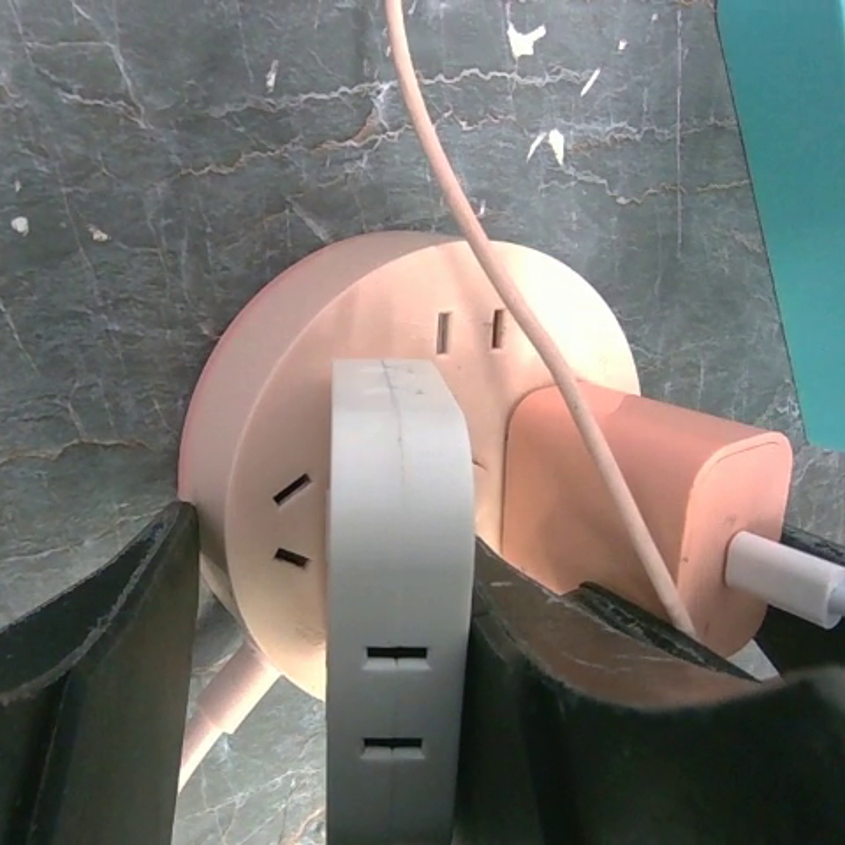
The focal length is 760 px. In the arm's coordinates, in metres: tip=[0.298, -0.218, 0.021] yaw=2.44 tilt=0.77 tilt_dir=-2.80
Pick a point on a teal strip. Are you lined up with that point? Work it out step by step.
Teal strip: pixel (807, 264)
Where the gripper would land, going straight down: (304, 519)
Gap right in the image ≈ 0.168 m
Gap up in the image ≈ 0.045 m
Image right, in the arm's axes = (cos(yaw), sin(yaw)) = (cos(2.44), sin(2.44)) = (-0.764, 0.645)
Image up, in the arm's axes = (-sin(yaw), cos(yaw)) = (-0.645, -0.764)
Move = gap right × image right + gap up × image up = 0.168 × (-0.764, 0.645) + 0.045 × (-0.645, -0.764) = (-0.157, 0.074) m
Goal = tip + move = (0.298, -0.218) + (-0.157, 0.074) = (0.141, -0.144) m
Length of the move = √((-0.157)² + 0.074²) = 0.174 m
Lined up (within 0.02 m)? 0.174 ≥ 0.02, so no
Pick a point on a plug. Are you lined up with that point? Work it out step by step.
Plug: pixel (560, 499)
Where the gripper would land, going straight down: (304, 519)
Gap right in the image ≈ 0.040 m
Gap up in the image ≈ 0.005 m
Image right, in the arm's axes = (cos(yaw), sin(yaw)) = (cos(2.44), sin(2.44)) = (-0.764, 0.645)
Image up, in the arm's axes = (-sin(yaw), cos(yaw)) = (-0.645, -0.764)
Move = gap right × image right + gap up × image up = 0.040 × (-0.764, 0.645) + 0.005 × (-0.645, -0.764) = (-0.034, 0.022) m
Goal = tip + move = (0.298, -0.218) + (-0.034, 0.022) = (0.264, -0.196) m
Length of the move = √((-0.034)² + 0.022²) = 0.040 m
Lined up (within 0.02 m)? 0.040 ≥ 0.02, so no
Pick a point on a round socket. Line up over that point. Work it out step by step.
Round socket: pixel (349, 298)
Where the gripper would land, going straight down: (304, 519)
Gap right in the image ≈ 0.004 m
Gap up in the image ≈ 0.042 m
Image right, in the arm's axes = (cos(yaw), sin(yaw)) = (cos(2.44), sin(2.44)) = (-0.764, 0.645)
Image up, in the arm's axes = (-sin(yaw), cos(yaw)) = (-0.645, -0.764)
Move = gap right × image right + gap up × image up = 0.004 × (-0.764, 0.645) + 0.042 × (-0.645, -0.764) = (-0.030, -0.030) m
Goal = tip + move = (0.298, -0.218) + (-0.030, -0.030) = (0.268, -0.248) m
Length of the move = √((-0.030)² + (-0.030)²) = 0.042 m
Lined up already (within 0.02 m)? 0.042 ≥ 0.02, so no
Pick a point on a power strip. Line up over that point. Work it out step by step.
Power strip: pixel (815, 212)
Where the gripper would land, going straight down: (304, 519)
Gap right in the image ≈ 0.158 m
Gap up in the image ≈ 0.059 m
Image right, in the arm's axes = (cos(yaw), sin(yaw)) = (cos(2.44), sin(2.44)) = (-0.764, 0.645)
Image up, in the arm's axes = (-sin(yaw), cos(yaw)) = (-0.645, -0.764)
Move = gap right × image right + gap up × image up = 0.158 × (-0.764, 0.645) + 0.059 × (-0.645, -0.764) = (-0.159, 0.057) m
Goal = tip + move = (0.298, -0.218) + (-0.159, 0.057) = (0.139, -0.161) m
Length of the move = √((-0.159)² + 0.057²) = 0.169 m
Lined up already (within 0.02 m)? 0.169 ≥ 0.02, so no
